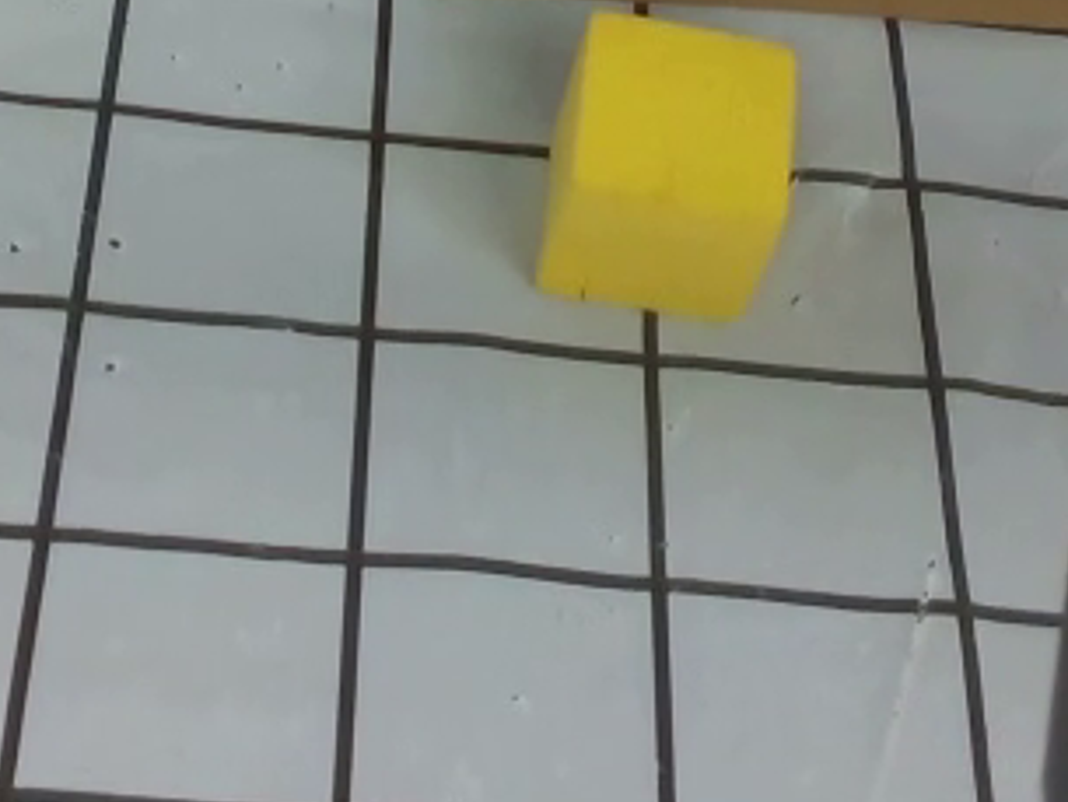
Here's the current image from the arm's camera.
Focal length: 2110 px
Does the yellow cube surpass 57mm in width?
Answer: No.
